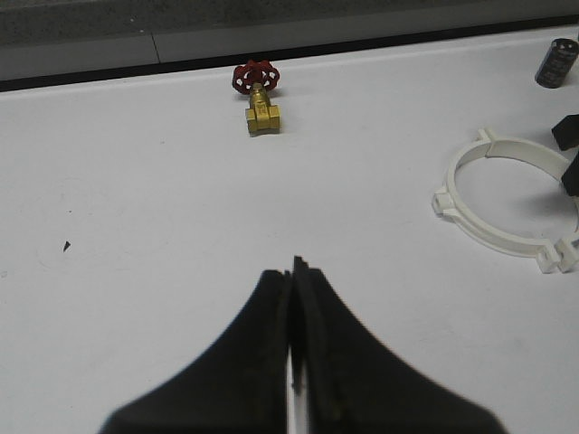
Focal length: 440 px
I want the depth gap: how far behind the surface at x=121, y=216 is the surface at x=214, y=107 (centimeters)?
9.0 cm

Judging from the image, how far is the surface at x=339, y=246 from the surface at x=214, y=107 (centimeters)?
22.1 cm

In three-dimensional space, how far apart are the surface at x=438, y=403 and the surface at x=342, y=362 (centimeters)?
1.7 cm

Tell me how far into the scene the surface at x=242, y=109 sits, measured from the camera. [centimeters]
49.0 cm

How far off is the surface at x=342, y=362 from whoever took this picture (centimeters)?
7.4 cm

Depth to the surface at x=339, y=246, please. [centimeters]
38.0 cm

